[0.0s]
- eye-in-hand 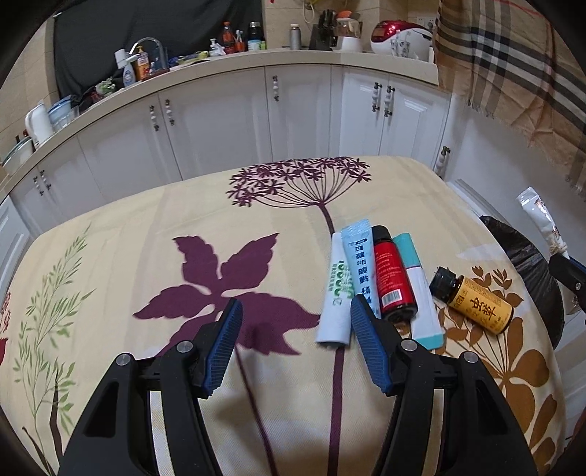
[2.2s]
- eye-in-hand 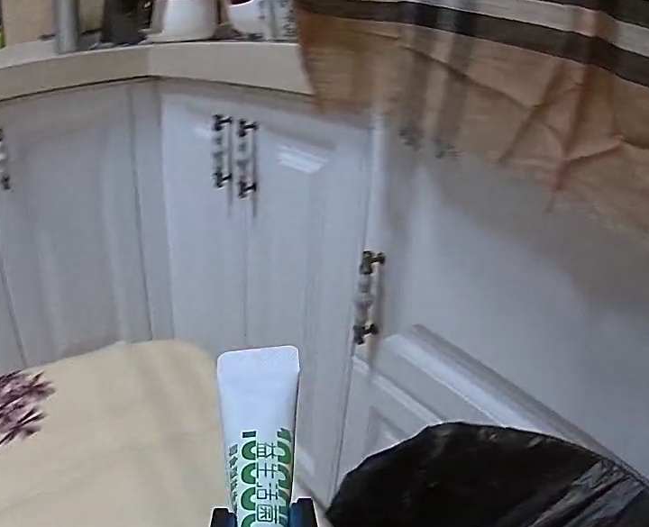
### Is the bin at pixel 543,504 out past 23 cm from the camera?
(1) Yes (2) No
1

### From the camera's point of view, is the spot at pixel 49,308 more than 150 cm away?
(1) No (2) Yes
1

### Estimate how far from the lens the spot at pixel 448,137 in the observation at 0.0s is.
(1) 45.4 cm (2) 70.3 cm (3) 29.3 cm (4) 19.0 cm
1

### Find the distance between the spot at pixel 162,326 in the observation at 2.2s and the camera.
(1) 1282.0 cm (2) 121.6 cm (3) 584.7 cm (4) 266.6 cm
2

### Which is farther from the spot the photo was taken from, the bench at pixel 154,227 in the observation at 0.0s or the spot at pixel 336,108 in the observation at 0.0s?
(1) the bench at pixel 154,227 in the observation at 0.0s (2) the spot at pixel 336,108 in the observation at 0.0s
2

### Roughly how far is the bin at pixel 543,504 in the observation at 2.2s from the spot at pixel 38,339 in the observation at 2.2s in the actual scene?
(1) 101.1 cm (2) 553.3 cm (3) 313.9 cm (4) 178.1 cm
1

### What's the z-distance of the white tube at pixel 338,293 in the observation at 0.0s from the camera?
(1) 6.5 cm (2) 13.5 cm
2

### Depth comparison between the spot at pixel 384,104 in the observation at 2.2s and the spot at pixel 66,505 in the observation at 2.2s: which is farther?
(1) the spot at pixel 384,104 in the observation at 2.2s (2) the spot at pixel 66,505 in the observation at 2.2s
1

